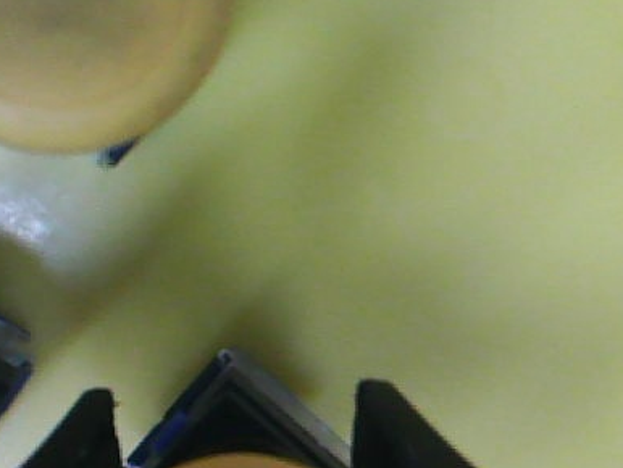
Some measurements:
What's the distance to the spot at column 401, row 417 from the camera position?

Roughly 4.0 inches from the viewpoint.

Find the depth of the spot at column 489, row 41.

Around 6.9 inches.

What distance is the spot at column 352, row 39 from the camera at?

6.7 inches or so.

Distance, the spot at column 489, row 41 to the spot at column 577, row 188?

They're about 1.5 inches apart.

What depth does the camera see the spot at column 577, row 188 at?

7.2 inches or so.

Is the spot at column 476, row 460 in excess of 10 inches from the lens? True or false?

false

